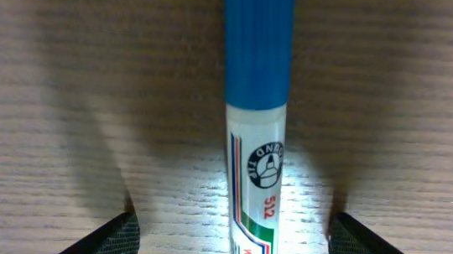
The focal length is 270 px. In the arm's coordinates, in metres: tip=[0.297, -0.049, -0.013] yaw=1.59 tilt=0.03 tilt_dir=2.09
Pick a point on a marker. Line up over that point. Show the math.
Marker: at (258, 0)
Going straight down, the gripper lands at: (227, 227)
Error right in the image ≈ 0.005 m
Error up in the image ≈ 0.071 m
Image right, in the arm's axes = (cos(yaw), sin(yaw)) = (cos(1.59), sin(1.59)) = (-0.019, 1.000)
Image up, in the arm's axes = (-sin(yaw), cos(yaw)) = (-1.000, -0.019)
Move = error right × image right + error up × image up = 0.005 × (-0.019, 1.000) + 0.071 × (-1.000, -0.019) = (-0.071, 0.004) m
Goal = tip + move = (0.297, -0.049) + (-0.071, 0.004) = (0.226, -0.045) m
Length of the move = √((-0.071)² + 0.004²) = 0.071 m
Lined up already (within 0.02 m)? 0.071 ≥ 0.02, so no
